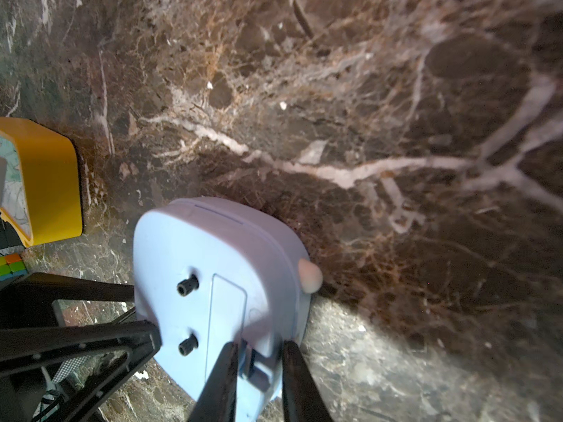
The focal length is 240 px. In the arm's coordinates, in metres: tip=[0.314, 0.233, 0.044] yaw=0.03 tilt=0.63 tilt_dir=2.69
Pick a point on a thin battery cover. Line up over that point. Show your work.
Thin battery cover: at (227, 310)
Going straight down, the gripper lands at: (259, 351)
Offset right in the picture: about -0.013 m
Offset up in the picture: about 0.015 m
Picture right, in the arm's axes = (cos(yaw), sin(yaw)) = (cos(0.03), sin(0.03)) = (1.000, 0.030)
Picture up, in the arm's axes = (-sin(yaw), cos(yaw)) = (-0.030, 1.000)
Move = offset right * picture right + offset up * picture up = -0.013 * (1.000, 0.030) + 0.015 * (-0.030, 1.000) = (-0.013, 0.015) m
Goal = tip + move = (0.314, 0.233) + (-0.013, 0.015) = (0.301, 0.248) m
Distance to move = sqrt((-0.013)^2 + 0.015^2) = 0.01985 m
Lined up to begin with (within 0.02 m)? 0.01985 < 0.02, so yes
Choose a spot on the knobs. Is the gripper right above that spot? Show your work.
Knobs: at (187, 285)
Going straight down, the gripper lands at: (259, 351)
Offset right in the picture: about -0.029 m
Offset up in the picture: about 0.023 m
Picture right, in the arm's axes = (cos(yaw), sin(yaw)) = (cos(0.03), sin(0.03)) = (1.000, 0.030)
Picture up, in the arm's axes = (-sin(yaw), cos(yaw)) = (-0.030, 1.000)
Move = offset right * picture right + offset up * picture up = -0.029 * (1.000, 0.030) + 0.023 * (-0.030, 1.000) = (-0.030, 0.022) m
Goal = tip + move = (0.314, 0.233) + (-0.030, 0.022) = (0.284, 0.255) m
Distance to move = sqrt((-0.030)^2 + 0.022^2) = 0.037 m
Lined up (within 0.02 m)? 0.037 >= 0.02, so no
